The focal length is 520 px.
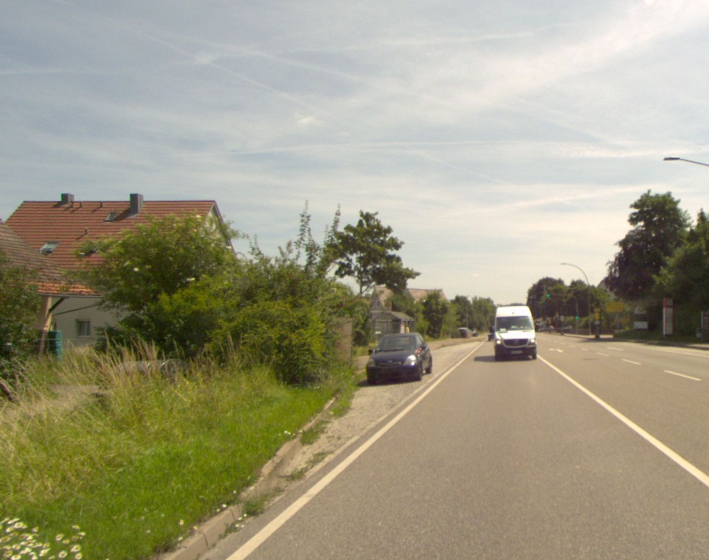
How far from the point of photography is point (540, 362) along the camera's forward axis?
21.4m

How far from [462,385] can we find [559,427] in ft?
23.0

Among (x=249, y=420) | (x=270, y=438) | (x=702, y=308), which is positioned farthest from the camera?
(x=702, y=308)

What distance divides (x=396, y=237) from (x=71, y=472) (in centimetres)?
2685

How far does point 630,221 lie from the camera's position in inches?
1860

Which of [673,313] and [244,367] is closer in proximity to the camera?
[244,367]

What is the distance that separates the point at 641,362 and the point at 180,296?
1642 cm

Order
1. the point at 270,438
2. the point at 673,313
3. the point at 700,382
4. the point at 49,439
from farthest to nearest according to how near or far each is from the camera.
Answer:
the point at 673,313
the point at 700,382
the point at 270,438
the point at 49,439

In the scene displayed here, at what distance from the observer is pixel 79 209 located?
158 ft

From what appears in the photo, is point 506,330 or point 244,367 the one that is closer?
point 244,367

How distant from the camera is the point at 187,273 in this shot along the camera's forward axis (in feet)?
58.9

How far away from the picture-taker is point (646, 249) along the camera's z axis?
45.6m

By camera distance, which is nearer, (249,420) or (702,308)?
(249,420)

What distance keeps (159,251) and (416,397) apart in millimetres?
8331

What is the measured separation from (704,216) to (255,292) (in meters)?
35.0

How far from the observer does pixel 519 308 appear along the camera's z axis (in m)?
25.5

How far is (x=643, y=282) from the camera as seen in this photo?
46629 millimetres

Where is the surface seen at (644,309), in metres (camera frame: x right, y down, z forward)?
(27.58, 2.51, 44.69)

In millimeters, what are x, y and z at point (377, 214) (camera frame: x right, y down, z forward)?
(1633, -3648, 30952)

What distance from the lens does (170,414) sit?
909cm

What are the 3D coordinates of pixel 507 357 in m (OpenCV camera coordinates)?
(8.00, 3.96, 25.96)

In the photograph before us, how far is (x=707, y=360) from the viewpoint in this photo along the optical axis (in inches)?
716

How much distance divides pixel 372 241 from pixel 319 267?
55.3 feet
